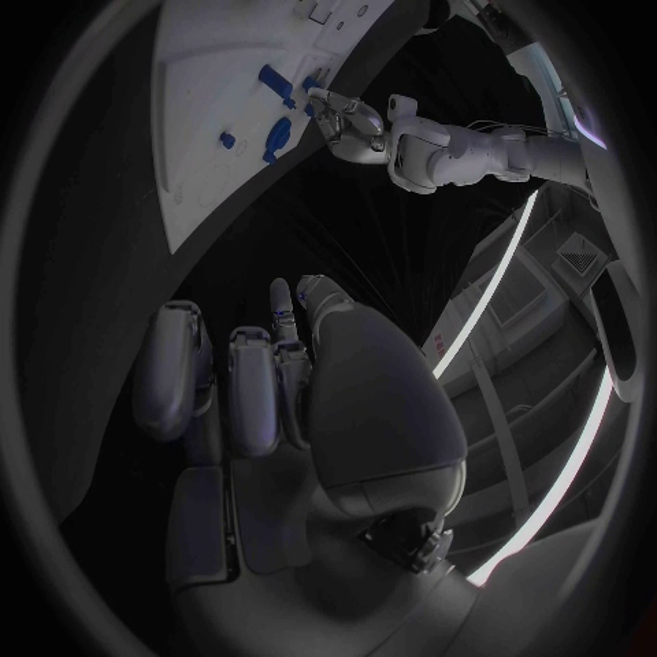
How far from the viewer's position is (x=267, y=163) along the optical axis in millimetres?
317

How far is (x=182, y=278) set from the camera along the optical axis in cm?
28.8

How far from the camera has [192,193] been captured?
0.172m

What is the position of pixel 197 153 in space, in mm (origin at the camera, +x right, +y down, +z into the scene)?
(-123, -137, 125)

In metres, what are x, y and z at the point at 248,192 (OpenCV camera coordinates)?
(-0.163, -0.235, 0.341)

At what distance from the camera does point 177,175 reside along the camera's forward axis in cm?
11.9

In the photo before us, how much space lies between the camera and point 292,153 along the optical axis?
1.332ft

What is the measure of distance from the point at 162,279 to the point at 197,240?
0.086 m

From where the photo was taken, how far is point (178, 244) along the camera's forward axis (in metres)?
0.208

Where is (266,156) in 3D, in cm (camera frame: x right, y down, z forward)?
(-10.7, -25.5, 27.8)

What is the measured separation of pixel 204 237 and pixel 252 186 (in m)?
0.141

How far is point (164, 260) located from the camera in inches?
7.91

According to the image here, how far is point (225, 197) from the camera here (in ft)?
0.859

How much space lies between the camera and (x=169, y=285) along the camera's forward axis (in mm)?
248
